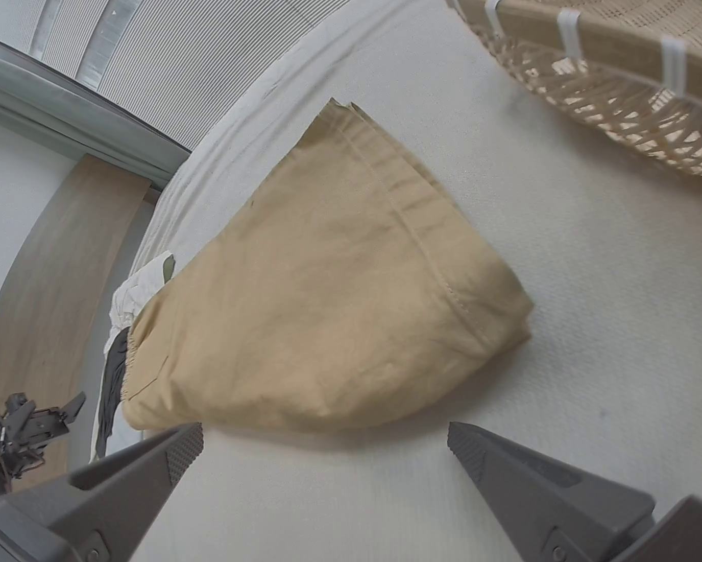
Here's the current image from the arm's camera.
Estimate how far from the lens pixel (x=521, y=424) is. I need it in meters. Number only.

0.08

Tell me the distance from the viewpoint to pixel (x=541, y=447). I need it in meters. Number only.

0.08

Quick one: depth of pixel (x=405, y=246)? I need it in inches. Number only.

5

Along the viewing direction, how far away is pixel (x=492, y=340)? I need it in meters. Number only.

0.09

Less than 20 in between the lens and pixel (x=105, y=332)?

no

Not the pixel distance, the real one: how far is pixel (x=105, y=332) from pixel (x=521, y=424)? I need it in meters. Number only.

1.20

